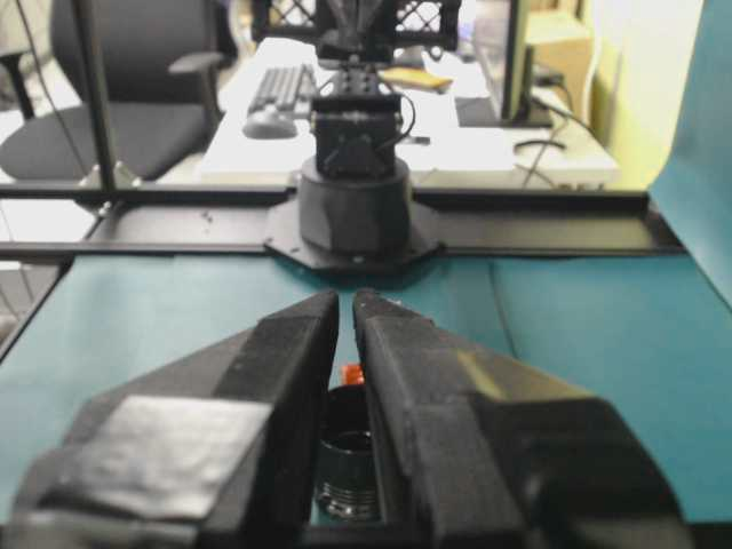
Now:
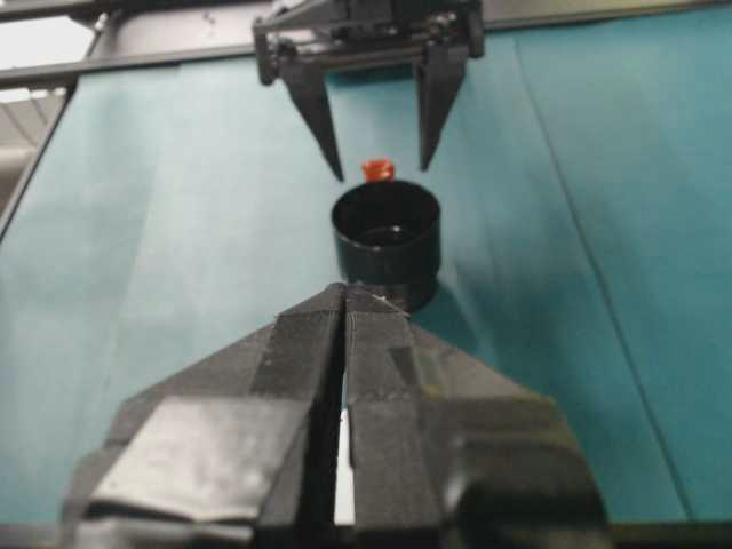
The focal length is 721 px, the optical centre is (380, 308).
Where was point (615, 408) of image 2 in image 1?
out of view
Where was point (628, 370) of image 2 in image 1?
out of view
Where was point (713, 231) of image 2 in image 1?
[675, 459]
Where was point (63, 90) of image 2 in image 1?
[57, 268]
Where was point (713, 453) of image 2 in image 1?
out of view
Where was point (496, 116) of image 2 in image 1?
[471, 332]
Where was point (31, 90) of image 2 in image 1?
[23, 264]
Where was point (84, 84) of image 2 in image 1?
[79, 263]
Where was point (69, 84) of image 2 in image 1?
[64, 262]
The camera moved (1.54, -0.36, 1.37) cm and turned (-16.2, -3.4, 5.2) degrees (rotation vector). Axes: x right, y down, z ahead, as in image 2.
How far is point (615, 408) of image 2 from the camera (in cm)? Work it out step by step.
In image 1: out of view, so can't triangulate
Depth by eye ≈ 41.9 cm
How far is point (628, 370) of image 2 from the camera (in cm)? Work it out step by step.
In image 1: out of view, so can't triangulate
Depth by eye ≈ 43.8 cm
